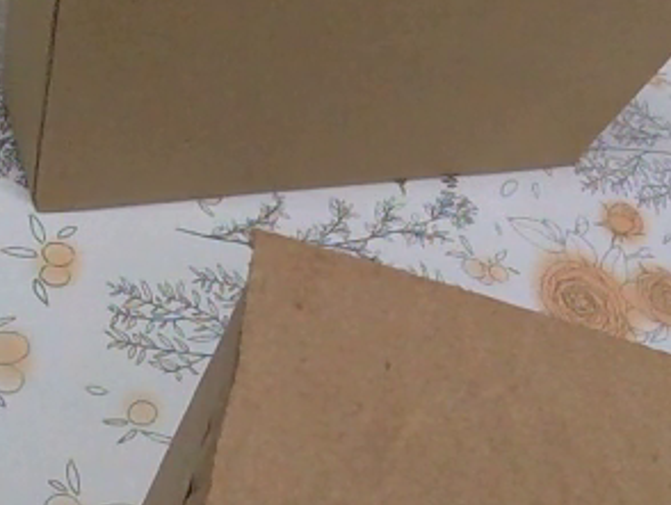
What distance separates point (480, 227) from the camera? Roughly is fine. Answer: 353 mm
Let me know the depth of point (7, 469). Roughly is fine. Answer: 233 mm
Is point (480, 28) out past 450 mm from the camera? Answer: nope
